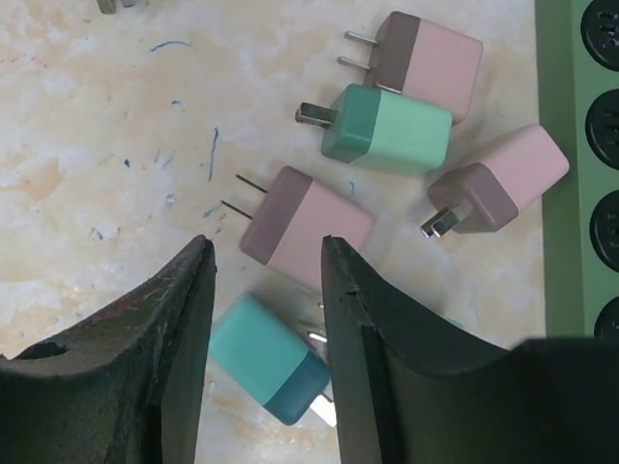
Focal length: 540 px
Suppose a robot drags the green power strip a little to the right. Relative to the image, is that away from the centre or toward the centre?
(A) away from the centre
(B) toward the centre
(A)
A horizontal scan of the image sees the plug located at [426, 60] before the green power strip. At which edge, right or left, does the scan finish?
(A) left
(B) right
(B)
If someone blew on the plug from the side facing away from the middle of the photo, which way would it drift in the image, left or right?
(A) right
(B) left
(B)
